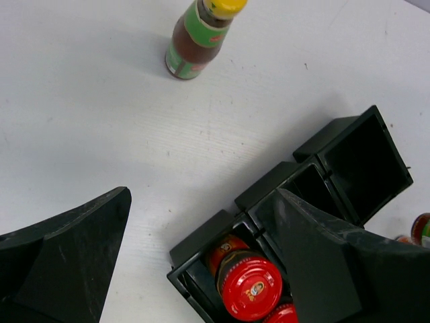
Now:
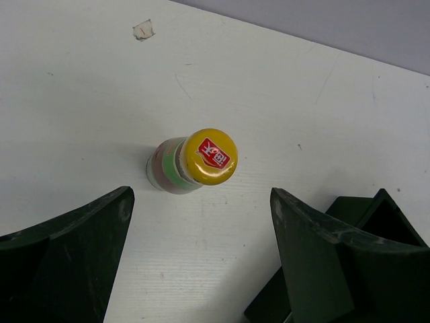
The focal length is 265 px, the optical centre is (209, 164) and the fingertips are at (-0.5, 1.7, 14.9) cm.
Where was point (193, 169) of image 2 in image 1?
out of view
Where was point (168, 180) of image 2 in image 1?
[192, 42]
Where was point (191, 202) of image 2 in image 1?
[201, 95]
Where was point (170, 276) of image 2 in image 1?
[174, 156]
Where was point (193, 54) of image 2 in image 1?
out of view
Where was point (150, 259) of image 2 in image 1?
[160, 138]
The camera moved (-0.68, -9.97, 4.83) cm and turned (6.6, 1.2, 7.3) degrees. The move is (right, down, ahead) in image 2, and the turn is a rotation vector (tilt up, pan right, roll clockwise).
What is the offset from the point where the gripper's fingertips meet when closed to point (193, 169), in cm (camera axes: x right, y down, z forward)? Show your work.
In image 1: out of view, so can't triangulate
Estimated depth ≈ 15.0 cm
Right of the camera = (x − centre x) × depth / focal length = (193 − 209) × 15.0 / 265 = -0.9 cm
Down from the camera = (y − centre y) × depth / focal length = (169 − 164) × 15.0 / 265 = 0.3 cm
From the fingertips = (right, down, depth) − fingertips = (-0.9, 0.3, 15.0) − (-0.5, 1.7, 14.9) = (-0.4, -1.4, 0.1) cm
Between the fingers? maybe
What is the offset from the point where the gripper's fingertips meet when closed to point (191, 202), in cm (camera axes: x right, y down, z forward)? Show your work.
In image 1: (201, 95)
Lens distortion: small
Without the rotation = (201, 95) rotated by (-6.6, -1.2, -7.3) degrees = (189, 129)
Shift in y = 129 − 202 = -73 px
Pixels from centre = 129 − 164 = -35 px
Depth = (focal length × move down − pixels from centre × move ahead) / shift = (265 × (-9.97) − (-35) × 4.83) / (-73) = (-2642.05 − (-169.05)) / (-73) = -2473 / (-73) = 33.9 cm
Right of the camera = (x − centre x) × depth / focal length = (191 − 209) × 33.9 / 265 = -2.3 cm
Down from the camera = (y − centre y) × depth / focal length = (202 − 164) × 33.9 / 265 = 4.9 cm
From the fingertips = (right, down, depth) − fingertips = (-2.3, 4.9, 33.9) − (-0.5, 1.7, 14.9) = (-1.8, 3.2, 19.0) cm
Between the fingers? no
